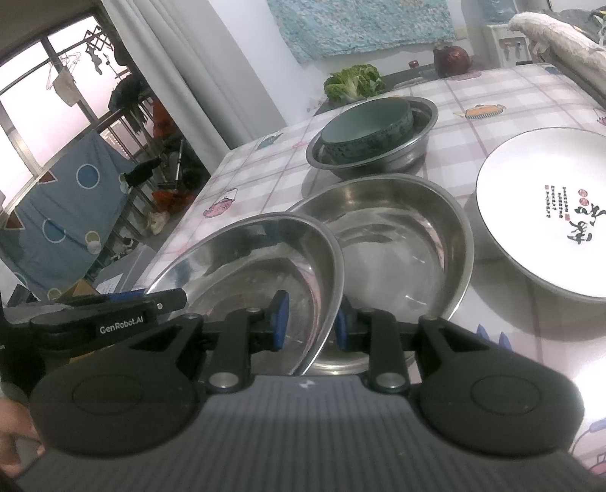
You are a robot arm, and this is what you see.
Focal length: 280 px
Q1. Please identify which of point (254, 38) and point (374, 215) is nearest the camera.
A1. point (374, 215)

Q2. Please identify which of point (175, 162) and point (208, 57) is nearest the camera.
A2. point (208, 57)

Q3. Please identify which of point (458, 45) and point (302, 70) is nearest the camera.
A3. point (458, 45)

Q4. Please estimate how far point (374, 215) lies from point (175, 162).
A4. 190 centimetres

